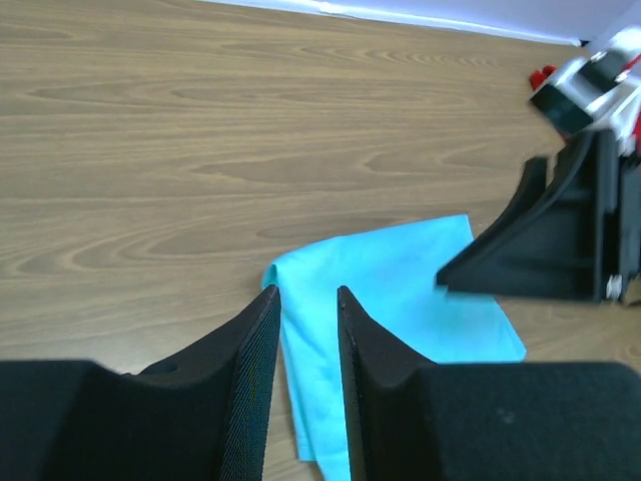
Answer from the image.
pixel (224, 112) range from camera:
412 millimeters.
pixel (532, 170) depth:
280 millimeters.
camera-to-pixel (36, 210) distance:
317 millimeters.
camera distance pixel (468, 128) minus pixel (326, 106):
69 millimeters.
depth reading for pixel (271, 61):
461 millimeters.
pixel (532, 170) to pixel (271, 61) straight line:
322 millimeters.
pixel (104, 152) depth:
353 millimeters.
